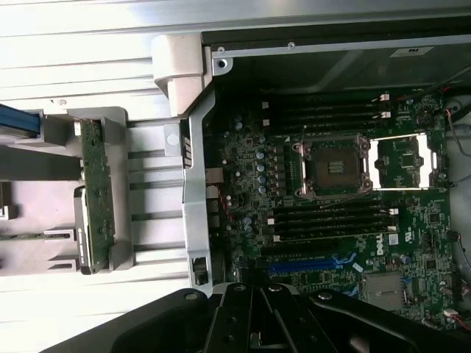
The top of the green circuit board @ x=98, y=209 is 8.1 cm above the table.
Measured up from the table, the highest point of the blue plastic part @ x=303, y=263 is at 1.8 cm.
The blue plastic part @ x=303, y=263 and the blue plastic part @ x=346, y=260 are 5.2 cm apart.
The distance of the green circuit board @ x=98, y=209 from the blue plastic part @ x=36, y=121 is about 12.3 cm.
